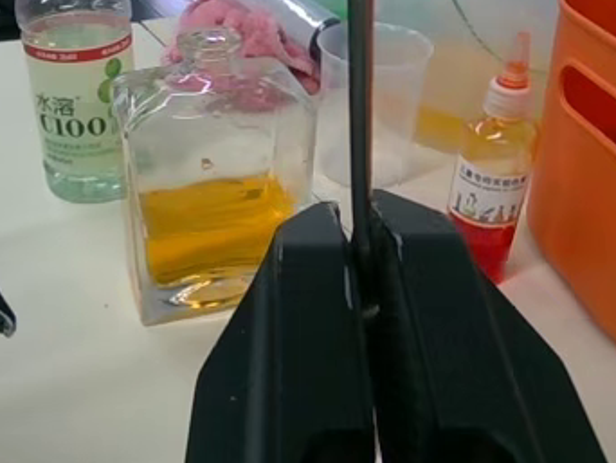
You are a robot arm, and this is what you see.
<question>Estimate depth: the juice bottle at (78, 83). Tell me briefly.</question>
<answer>That's 0.395 m.</answer>
<question>What's the camera depth reading for point (271, 31)? Tell me briefly.</question>
<answer>Roughly 0.562 m.</answer>
<question>Work out which of point (393, 235) and the square bottle at (211, 202) is closer to the camera. Tell me briefly.</question>
<answer>Point (393, 235) is closest.</answer>
